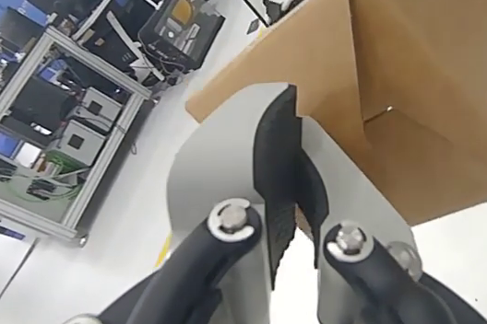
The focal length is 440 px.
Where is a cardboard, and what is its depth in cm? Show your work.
Location: (406, 53)
Opposite edges: (304, 1), (475, 204)
Size in pixels = sqrt((475 - 304)^2 + (204 - 1)^2) = 265 px
Physical size: about 7.9 cm
Depth = focal length * physical size / size in pixels = 440 * 7.9 / 265 = 13.1 cm
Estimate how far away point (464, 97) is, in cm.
12.1
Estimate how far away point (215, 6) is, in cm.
354.0
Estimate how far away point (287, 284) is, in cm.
51.4
